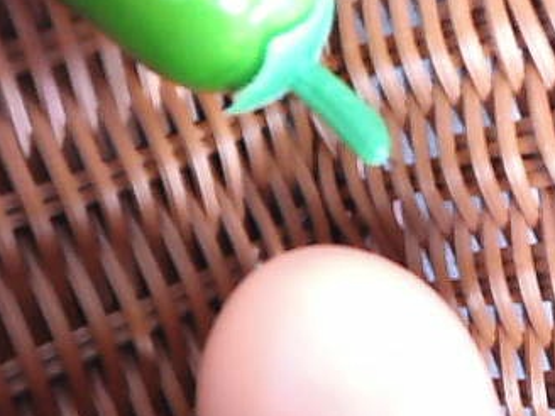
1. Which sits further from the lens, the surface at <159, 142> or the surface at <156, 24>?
surface at <159, 142>
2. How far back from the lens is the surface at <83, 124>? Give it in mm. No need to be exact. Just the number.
126
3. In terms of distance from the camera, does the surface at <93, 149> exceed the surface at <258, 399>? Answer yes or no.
Yes
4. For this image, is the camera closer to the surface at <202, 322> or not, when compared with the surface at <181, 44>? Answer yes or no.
No
